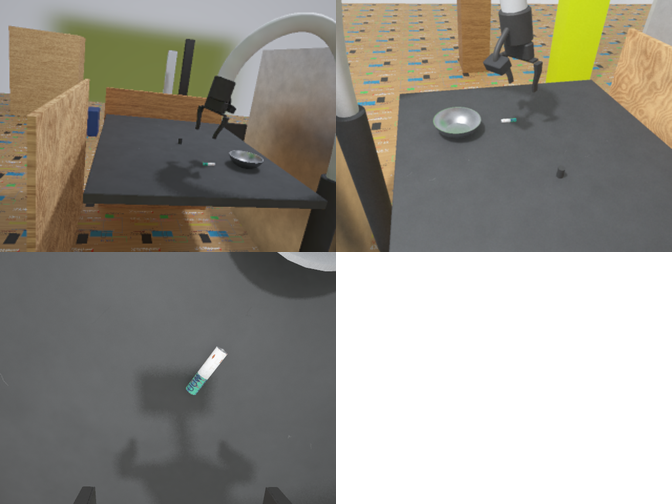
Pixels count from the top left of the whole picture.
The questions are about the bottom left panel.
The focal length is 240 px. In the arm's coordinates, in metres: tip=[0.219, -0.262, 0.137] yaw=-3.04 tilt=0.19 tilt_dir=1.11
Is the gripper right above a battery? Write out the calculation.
Battery: at (206, 370)
Spot straight below the gripper: (179, 391)
Offset right in the image ≈ 0.021 m
Offset up in the image ≈ 0.025 m
Image right, in the arm's axes = (cos(yaw), sin(yaw)) = (cos(-3.04), sin(-3.04)) = (-0.995, -0.101)
Image up, in the arm's axes = (-sin(yaw), cos(yaw)) = (0.101, -0.995)
Move = offset right · image right + offset up · image up = 0.021 · (-0.995, -0.101) + 0.025 · (0.101, -0.995) = (-0.018, -0.027) m
Target = tip + move = (0.219, -0.262) + (-0.018, -0.027) = (0.201, -0.289) m
Distance to move = √((-0.018)² + (-0.027)²) = 0.032 m
Lined up (within 0.02 m)? 0.032 ≥ 0.02, so no
